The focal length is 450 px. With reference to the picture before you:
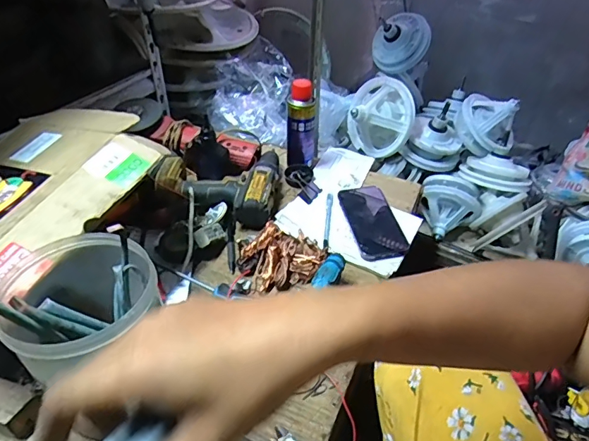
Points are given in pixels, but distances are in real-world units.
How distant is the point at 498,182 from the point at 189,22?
2.684ft

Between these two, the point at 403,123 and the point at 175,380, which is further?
the point at 403,123

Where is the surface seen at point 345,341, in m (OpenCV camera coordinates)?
(0.026, 0.061, 0.224)

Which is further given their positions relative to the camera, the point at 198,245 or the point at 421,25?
the point at 421,25

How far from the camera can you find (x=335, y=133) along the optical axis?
1026 mm

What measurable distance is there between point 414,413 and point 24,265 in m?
0.419

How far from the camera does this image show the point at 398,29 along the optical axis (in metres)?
1.017

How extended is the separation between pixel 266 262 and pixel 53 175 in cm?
29.2

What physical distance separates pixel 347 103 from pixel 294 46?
61.2 cm

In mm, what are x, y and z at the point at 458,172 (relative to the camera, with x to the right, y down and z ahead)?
(342, -101, 915)

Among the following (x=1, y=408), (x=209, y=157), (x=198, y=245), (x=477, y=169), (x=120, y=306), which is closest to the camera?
(x=120, y=306)

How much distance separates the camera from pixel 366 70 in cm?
133.4

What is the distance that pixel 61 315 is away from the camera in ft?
1.488

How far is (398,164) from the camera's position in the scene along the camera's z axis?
0.970 metres

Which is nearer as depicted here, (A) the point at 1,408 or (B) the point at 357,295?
(B) the point at 357,295

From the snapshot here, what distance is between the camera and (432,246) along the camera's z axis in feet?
3.018

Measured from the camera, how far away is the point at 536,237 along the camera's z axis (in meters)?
0.851

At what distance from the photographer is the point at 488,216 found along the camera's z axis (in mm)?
850

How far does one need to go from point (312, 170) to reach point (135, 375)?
2.277 ft

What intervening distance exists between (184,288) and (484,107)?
71.4cm

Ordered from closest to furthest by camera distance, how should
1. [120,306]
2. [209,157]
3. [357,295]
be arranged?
[357,295], [120,306], [209,157]

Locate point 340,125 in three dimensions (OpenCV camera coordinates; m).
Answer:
(0.105, -0.217, 1.016)

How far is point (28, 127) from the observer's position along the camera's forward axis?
675mm
